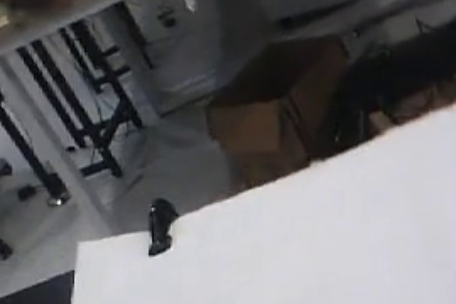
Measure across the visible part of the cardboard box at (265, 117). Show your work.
Physical size: about 37.8 cm
Edges: (218, 141), (339, 80)
Size in the image = sqrt((339 - 218)^2 + (141 - 80)^2) = 136 px
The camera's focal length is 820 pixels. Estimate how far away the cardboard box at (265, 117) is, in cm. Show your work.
Distance from the camera = focal length * physical size / size in the image = 820 * 37.8 / 136 = 227.9 cm
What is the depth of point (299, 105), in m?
2.178
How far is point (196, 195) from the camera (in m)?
2.577
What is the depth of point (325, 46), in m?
2.352
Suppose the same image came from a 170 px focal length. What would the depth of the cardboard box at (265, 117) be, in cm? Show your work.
Distance from the camera = focal length * physical size / size in the image = 170 * 37.8 / 136 = 47.2 cm
